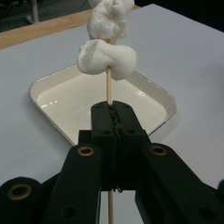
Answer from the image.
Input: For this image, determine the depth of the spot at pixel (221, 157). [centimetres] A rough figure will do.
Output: 25 cm.
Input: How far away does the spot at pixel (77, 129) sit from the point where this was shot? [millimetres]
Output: 238 mm.
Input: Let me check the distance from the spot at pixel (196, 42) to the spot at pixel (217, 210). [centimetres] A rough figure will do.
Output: 45 cm.
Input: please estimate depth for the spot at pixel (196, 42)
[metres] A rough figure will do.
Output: 0.44 m.
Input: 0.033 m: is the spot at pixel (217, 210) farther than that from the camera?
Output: Yep.
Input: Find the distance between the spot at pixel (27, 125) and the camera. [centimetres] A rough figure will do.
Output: 23 cm.
